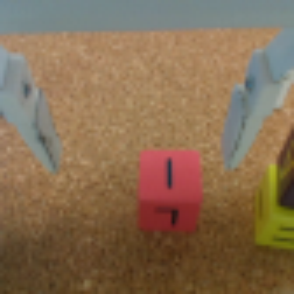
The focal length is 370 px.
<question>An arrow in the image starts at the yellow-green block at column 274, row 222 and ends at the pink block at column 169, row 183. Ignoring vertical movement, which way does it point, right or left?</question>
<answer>Left.</answer>
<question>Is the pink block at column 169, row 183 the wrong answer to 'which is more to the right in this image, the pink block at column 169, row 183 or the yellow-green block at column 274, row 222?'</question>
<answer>Yes.</answer>
